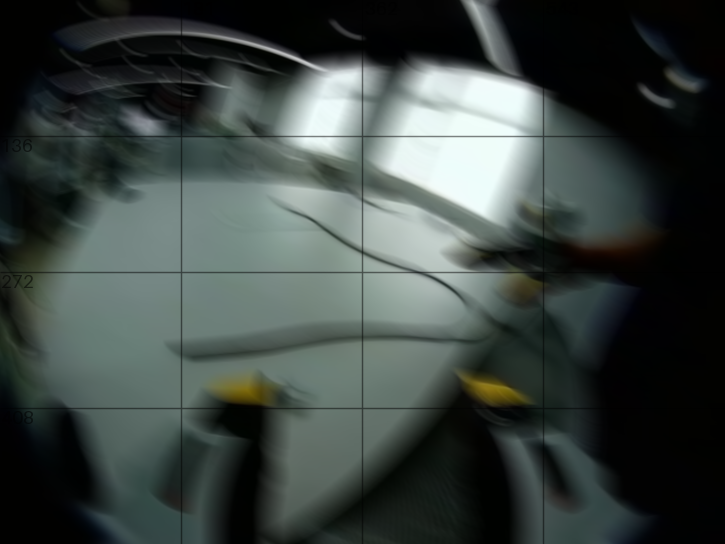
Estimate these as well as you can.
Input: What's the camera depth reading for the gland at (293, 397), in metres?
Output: 0.2 m.
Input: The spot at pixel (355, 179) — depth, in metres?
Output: 1.9 m.
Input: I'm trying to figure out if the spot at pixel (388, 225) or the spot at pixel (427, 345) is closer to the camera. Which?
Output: The spot at pixel (427, 345).
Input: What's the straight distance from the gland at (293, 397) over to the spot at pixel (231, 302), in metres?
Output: 0.2 m.
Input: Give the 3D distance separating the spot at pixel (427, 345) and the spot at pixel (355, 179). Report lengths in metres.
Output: 1.7 m.
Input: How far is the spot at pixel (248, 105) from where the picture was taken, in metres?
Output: 5.1 m.
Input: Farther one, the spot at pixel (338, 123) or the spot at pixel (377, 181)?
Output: The spot at pixel (338, 123).
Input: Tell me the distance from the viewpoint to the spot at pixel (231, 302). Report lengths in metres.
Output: 0.3 m.
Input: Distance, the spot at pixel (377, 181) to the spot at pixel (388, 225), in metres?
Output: 1.2 m.
